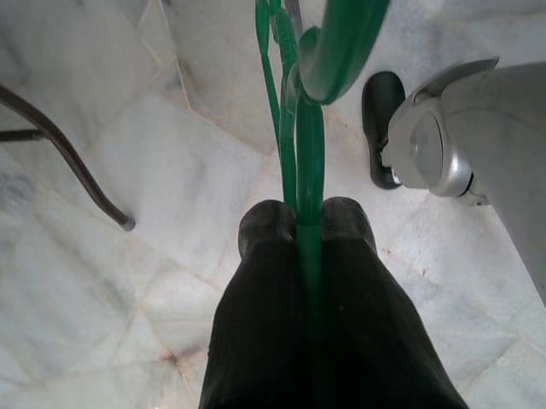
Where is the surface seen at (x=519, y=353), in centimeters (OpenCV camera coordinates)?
(47.3, 27.9, 65.0)

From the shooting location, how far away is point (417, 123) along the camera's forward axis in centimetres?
28.1

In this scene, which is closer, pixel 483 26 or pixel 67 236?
pixel 483 26

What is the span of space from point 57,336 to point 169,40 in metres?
0.705

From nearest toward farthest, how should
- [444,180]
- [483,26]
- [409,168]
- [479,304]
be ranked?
[444,180] < [409,168] < [483,26] < [479,304]

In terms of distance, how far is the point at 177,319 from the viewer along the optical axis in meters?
0.725

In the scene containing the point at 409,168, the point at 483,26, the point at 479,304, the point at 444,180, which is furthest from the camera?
the point at 479,304

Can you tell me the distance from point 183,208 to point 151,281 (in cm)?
18.3

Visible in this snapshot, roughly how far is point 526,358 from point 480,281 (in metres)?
0.190

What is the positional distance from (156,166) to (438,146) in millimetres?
501

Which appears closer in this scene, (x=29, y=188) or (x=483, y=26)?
(x=483, y=26)

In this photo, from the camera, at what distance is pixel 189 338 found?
0.735 metres

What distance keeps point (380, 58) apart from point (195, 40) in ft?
0.973

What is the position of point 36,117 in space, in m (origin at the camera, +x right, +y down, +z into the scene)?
(-0.315, -0.120, 0.452)

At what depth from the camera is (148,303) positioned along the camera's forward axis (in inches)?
28.46

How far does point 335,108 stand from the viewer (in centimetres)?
56.4

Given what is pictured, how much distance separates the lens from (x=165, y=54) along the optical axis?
0.563 metres

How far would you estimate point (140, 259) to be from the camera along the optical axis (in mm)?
691

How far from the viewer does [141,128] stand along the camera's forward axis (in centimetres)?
60.5

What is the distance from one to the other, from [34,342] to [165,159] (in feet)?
1.935

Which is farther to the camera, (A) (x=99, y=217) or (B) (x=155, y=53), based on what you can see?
(A) (x=99, y=217)

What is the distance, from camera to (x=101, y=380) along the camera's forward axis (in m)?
0.805

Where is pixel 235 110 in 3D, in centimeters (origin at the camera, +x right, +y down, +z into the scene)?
(-6.2, -16.3, 57.7)
